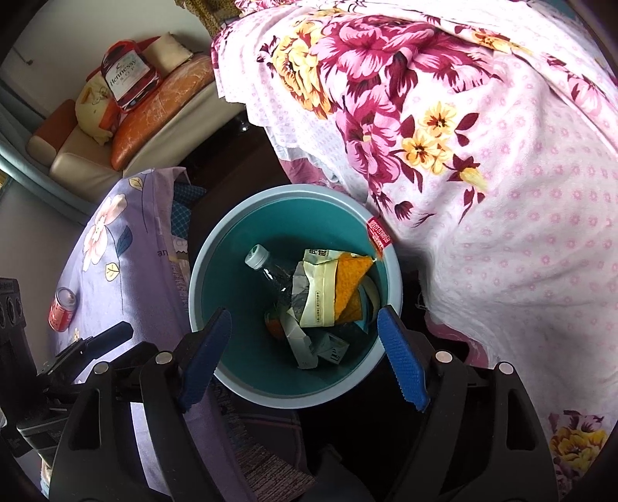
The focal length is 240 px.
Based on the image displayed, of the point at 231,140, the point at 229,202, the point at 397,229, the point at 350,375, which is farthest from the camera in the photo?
the point at 231,140

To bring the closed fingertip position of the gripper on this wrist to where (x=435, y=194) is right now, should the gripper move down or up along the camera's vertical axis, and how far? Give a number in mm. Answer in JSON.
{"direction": "up", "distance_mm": 75}

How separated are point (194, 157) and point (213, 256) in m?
1.04

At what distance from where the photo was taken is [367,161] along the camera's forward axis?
0.22 m

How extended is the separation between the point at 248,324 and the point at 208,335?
0.845 ft

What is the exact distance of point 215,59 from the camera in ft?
1.41

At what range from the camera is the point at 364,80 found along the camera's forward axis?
0.15m

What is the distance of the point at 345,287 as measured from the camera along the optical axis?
0.912ft

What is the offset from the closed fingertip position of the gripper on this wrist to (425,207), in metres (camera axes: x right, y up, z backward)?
(0.088, 0.068, -0.029)

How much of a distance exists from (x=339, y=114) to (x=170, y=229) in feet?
1.16

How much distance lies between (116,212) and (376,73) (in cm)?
41.9

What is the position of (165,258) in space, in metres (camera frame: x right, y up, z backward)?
(-0.215, -0.014, -0.324)

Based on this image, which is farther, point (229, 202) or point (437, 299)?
point (229, 202)

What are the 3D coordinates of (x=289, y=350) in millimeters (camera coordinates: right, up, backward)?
(-25, -167, -368)

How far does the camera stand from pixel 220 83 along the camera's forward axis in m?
0.49

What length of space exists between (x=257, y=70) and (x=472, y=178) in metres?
0.30

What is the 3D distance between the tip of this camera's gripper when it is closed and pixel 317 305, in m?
0.16

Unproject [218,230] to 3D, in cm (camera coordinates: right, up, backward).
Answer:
(-10.7, 2.3, -27.8)

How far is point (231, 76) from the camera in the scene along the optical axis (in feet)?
1.24

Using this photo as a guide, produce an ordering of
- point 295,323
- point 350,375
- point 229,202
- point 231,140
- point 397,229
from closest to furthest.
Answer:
point 350,375 < point 397,229 < point 295,323 < point 229,202 < point 231,140

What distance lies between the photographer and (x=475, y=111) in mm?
94

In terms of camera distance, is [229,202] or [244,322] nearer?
[244,322]

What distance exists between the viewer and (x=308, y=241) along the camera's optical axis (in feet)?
1.09

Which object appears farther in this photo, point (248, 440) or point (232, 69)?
point (232, 69)

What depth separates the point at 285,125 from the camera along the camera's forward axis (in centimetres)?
32.6

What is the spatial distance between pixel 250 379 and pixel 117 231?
0.30 m

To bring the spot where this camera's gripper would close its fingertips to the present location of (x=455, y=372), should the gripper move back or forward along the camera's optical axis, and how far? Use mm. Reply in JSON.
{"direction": "back", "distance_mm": 68}
